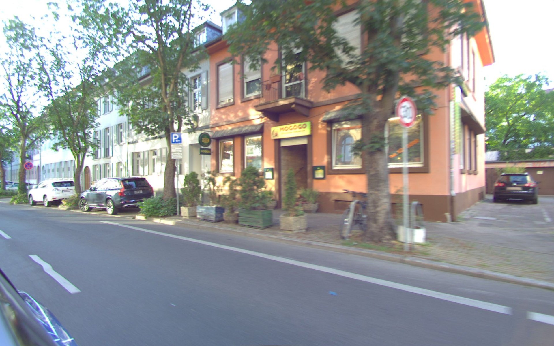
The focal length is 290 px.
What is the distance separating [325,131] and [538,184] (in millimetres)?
10641

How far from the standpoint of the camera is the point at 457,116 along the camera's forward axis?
28.9ft

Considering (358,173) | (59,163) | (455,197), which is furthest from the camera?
(59,163)

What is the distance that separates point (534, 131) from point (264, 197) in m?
35.6

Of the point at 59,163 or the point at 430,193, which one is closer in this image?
the point at 430,193

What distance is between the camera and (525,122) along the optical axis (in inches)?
1231

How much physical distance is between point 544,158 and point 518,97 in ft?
39.4

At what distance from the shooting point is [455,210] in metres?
8.44

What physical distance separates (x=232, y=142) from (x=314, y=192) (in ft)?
20.3

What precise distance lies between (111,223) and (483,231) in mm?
11602

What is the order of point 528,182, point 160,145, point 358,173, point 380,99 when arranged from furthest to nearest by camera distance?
point 160,145 → point 528,182 → point 358,173 → point 380,99

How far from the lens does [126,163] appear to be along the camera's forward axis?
74.4 ft

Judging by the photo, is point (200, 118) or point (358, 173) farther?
point (200, 118)

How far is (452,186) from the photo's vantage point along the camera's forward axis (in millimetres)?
8474

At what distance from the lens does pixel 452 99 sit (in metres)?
8.52

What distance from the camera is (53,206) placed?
1844 centimetres

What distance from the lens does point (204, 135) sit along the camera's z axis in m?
15.3

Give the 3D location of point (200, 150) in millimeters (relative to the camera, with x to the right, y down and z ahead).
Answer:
(-3795, -1125, 15077)

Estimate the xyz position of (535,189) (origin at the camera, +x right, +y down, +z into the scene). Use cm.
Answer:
(1215, 77, 1332)

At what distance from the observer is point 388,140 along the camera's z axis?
20.2 ft

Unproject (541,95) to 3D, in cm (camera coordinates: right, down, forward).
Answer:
(2907, -810, 3109)

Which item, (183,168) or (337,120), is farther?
(183,168)

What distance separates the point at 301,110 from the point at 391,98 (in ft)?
17.1
